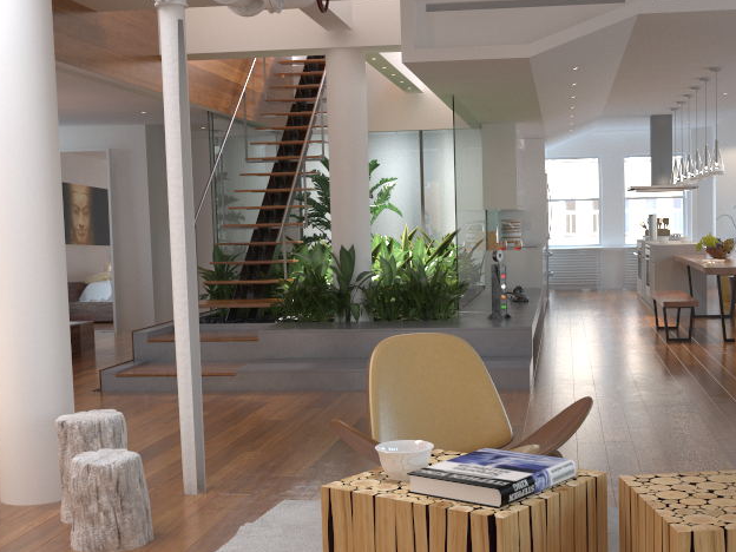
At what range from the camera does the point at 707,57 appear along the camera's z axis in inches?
350

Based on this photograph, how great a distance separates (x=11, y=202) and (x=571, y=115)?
29.0 ft

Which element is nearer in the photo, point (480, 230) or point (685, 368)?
point (685, 368)

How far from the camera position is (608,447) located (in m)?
5.23

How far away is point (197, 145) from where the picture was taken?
44.1ft

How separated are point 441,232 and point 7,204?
8.61 meters

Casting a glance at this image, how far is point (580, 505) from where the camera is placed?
2.54 m

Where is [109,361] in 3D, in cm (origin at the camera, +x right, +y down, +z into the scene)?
(-229, 76, 949)

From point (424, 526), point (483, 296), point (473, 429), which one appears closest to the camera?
point (424, 526)

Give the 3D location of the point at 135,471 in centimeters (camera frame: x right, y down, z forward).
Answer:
(-86, 72, 393)

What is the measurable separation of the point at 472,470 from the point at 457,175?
6.89 meters

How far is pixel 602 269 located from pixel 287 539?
1357 centimetres

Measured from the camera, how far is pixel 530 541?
237 cm

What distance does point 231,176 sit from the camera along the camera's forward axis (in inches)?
429

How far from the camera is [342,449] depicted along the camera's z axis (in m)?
5.44

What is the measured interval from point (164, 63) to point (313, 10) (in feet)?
10.8

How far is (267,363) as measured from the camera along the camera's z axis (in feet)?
25.6

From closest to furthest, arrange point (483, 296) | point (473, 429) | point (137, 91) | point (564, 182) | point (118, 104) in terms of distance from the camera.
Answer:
point (473, 429) → point (137, 91) → point (118, 104) → point (483, 296) → point (564, 182)

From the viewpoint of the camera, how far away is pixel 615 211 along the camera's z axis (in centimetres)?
1670

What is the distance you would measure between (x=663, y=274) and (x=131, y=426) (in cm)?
743

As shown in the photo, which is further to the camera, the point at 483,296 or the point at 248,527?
the point at 483,296

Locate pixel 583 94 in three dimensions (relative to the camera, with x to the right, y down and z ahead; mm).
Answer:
(2203, -1853, 10625)

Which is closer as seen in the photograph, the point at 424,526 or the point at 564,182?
the point at 424,526
